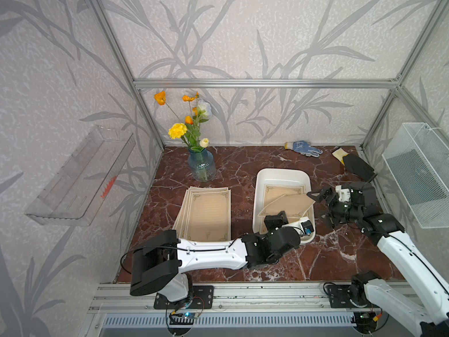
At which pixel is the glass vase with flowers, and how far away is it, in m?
(202, 166), 0.997 m
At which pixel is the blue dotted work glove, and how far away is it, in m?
(300, 146), 1.203 m
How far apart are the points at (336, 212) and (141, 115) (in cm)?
99.3
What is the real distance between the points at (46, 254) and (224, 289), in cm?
54.9
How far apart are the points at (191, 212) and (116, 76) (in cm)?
65.1
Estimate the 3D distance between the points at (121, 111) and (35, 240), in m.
0.559
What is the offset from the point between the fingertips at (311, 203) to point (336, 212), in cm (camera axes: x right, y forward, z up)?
5.2, -10.3, -0.9
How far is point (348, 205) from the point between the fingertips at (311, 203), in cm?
14.5
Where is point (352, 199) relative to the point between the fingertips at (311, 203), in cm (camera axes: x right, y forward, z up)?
7.9, -15.6, 4.2
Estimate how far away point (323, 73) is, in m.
0.950
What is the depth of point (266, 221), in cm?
69.1
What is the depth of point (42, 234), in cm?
57.9
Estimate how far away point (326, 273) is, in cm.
81.1
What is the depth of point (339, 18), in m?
0.792
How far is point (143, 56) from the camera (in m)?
0.885
